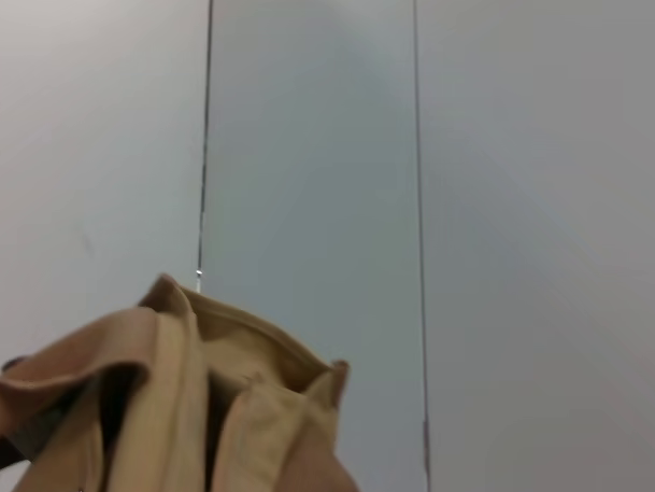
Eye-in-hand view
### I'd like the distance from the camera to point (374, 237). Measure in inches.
~27.1 inches

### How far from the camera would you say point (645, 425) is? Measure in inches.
~18.9 inches

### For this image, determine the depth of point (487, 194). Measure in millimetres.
~610 millimetres

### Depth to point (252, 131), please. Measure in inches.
~33.8 inches

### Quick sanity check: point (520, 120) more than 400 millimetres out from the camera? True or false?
true

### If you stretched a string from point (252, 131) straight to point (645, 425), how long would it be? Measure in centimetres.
~57.8 centimetres

